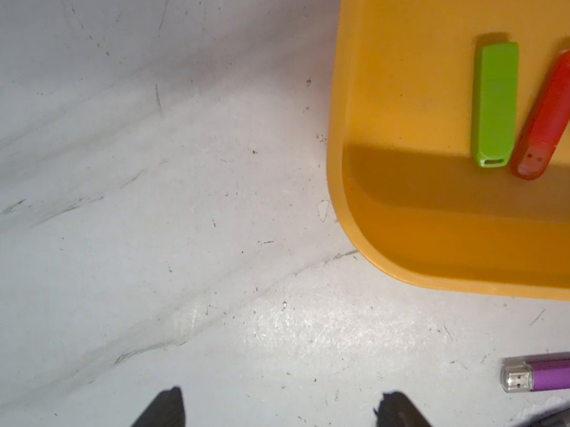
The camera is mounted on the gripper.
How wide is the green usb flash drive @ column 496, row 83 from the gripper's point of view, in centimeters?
2.2

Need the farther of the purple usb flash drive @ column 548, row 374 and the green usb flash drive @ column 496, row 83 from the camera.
purple usb flash drive

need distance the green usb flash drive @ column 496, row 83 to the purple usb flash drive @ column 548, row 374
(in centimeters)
17.2

